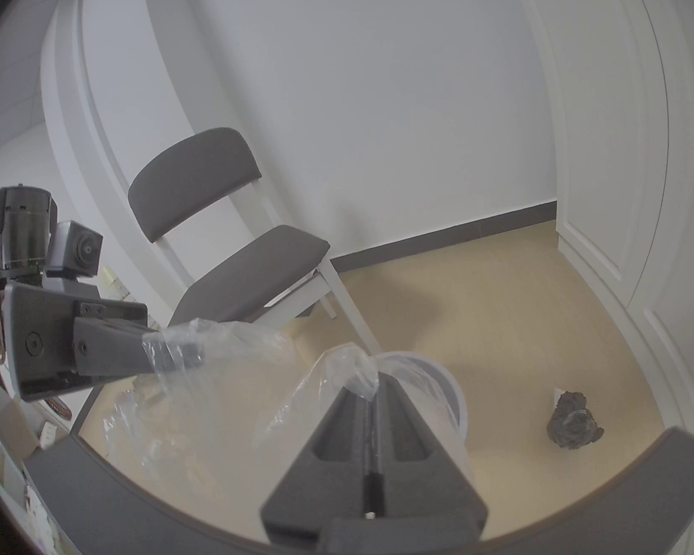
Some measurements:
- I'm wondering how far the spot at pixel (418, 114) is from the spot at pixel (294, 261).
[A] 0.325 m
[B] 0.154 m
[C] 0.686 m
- [C] 0.686 m
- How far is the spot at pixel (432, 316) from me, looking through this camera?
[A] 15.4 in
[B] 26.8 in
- [B] 26.8 in
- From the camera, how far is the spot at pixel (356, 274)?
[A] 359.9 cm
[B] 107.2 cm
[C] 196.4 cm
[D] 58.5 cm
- [B] 107.2 cm
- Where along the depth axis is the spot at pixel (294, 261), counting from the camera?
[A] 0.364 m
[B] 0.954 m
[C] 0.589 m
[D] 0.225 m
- [A] 0.364 m
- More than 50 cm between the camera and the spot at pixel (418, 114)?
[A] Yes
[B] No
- [A] Yes
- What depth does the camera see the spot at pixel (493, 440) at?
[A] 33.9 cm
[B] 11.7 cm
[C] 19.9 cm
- [A] 33.9 cm
